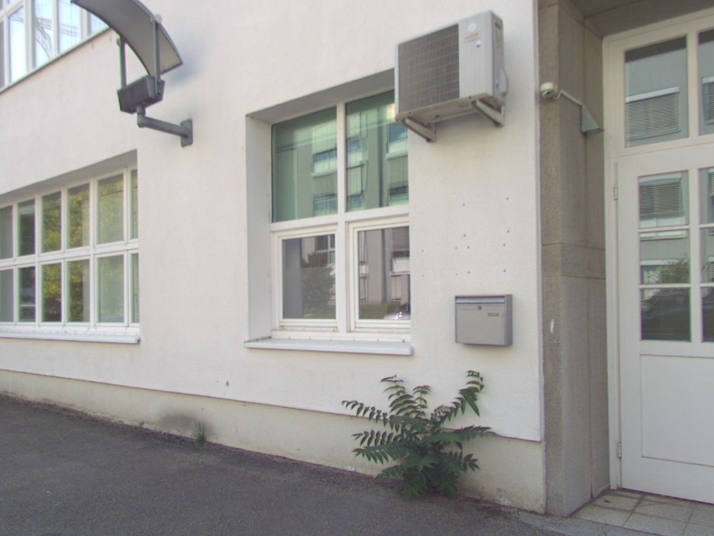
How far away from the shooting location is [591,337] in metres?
4.08

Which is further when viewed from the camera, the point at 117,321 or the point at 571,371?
the point at 117,321

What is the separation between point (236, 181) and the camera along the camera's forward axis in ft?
17.9

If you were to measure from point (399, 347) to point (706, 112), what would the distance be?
257cm

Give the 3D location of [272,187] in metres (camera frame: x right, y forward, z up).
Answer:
(-0.83, 5.66, 0.77)

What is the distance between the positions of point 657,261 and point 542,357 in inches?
47.2

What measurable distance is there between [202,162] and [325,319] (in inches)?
78.7

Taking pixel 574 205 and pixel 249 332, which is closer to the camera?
pixel 574 205

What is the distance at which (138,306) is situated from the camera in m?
6.31

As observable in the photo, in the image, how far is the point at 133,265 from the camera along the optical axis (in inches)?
277

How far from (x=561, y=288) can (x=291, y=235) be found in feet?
8.62

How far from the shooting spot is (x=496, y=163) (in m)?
4.00

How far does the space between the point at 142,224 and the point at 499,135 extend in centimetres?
406

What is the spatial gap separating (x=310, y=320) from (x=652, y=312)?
273 centimetres

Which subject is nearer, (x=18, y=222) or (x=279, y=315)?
(x=279, y=315)

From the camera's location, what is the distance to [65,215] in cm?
975

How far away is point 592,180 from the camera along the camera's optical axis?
13.8 feet

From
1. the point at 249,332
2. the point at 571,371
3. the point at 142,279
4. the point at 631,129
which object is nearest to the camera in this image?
the point at 571,371

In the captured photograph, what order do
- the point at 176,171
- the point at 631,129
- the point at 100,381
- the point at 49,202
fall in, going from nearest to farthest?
the point at 631,129 → the point at 176,171 → the point at 100,381 → the point at 49,202

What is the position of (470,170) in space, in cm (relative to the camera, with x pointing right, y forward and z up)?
(76, 410, 64)

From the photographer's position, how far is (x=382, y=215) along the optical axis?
4.94 meters

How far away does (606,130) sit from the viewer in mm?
4364

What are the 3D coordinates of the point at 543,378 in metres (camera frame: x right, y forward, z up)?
(1.16, 3.74, -0.68)
